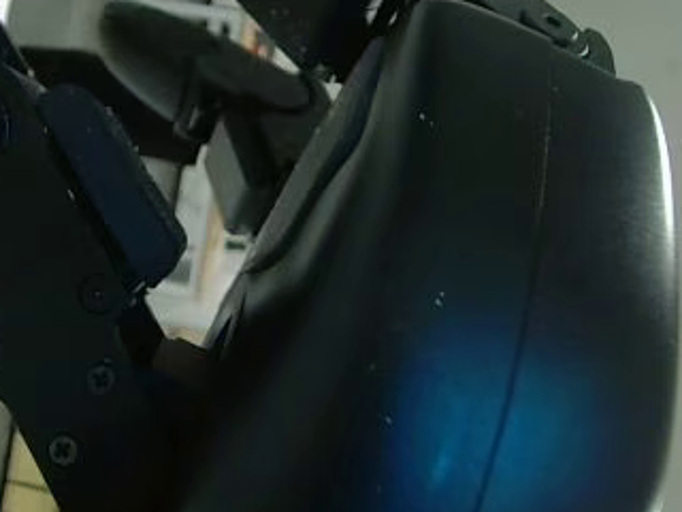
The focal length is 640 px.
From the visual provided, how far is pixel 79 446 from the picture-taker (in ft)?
0.225

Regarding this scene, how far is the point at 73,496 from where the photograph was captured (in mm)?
69

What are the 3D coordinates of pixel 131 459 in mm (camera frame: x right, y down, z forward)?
(-22, 21, 69)

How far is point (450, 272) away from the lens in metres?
0.062

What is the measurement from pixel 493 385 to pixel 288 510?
2.0 cm

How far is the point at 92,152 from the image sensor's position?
0.235 feet

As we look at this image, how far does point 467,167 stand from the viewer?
0.066m

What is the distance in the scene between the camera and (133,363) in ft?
0.232

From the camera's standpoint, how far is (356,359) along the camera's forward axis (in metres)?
0.059

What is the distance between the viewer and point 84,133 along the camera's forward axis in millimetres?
71

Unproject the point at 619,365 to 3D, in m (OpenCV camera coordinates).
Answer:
(0.024, 0.009, 0.065)

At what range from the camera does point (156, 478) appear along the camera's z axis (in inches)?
2.74

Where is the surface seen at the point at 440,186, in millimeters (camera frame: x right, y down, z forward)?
(9, -7, 64)
